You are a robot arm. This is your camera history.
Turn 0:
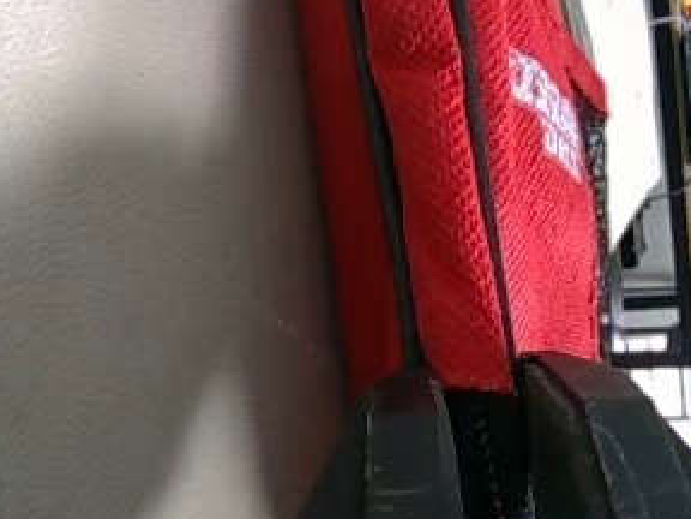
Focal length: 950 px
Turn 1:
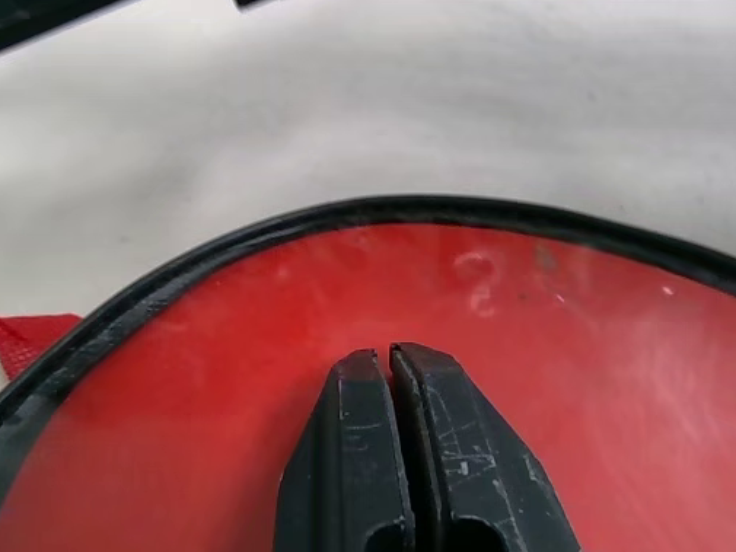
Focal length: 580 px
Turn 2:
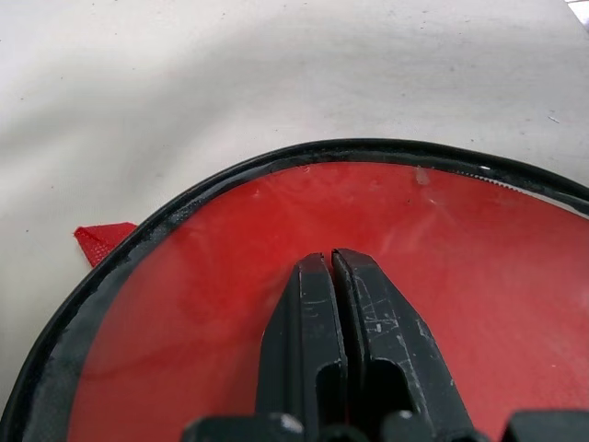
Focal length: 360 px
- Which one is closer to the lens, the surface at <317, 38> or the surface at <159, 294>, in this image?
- The surface at <159, 294>
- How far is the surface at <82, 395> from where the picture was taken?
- 93 millimeters
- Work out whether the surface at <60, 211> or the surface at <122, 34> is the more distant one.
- The surface at <122, 34>
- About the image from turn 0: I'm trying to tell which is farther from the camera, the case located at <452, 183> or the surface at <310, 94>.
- The surface at <310, 94>
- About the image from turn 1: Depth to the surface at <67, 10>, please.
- 95 millimeters
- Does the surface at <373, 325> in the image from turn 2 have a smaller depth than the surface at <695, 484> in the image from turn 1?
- Yep
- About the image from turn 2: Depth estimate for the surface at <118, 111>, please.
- 170 millimeters
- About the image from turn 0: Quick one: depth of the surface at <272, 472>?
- 142 millimeters
